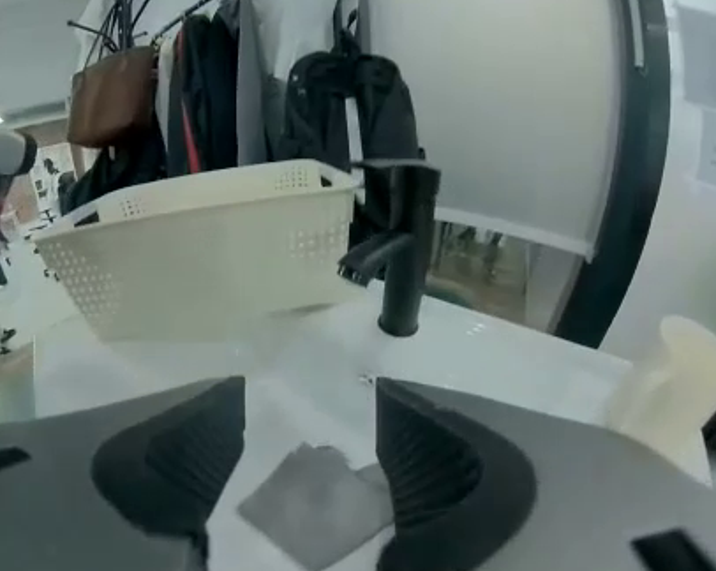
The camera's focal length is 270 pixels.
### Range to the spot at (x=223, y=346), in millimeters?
270

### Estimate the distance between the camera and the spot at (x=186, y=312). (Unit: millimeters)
251

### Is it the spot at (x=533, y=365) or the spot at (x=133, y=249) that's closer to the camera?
spot at (x=133, y=249)

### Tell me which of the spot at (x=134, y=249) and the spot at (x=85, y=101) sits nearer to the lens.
spot at (x=134, y=249)

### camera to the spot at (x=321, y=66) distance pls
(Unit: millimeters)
445

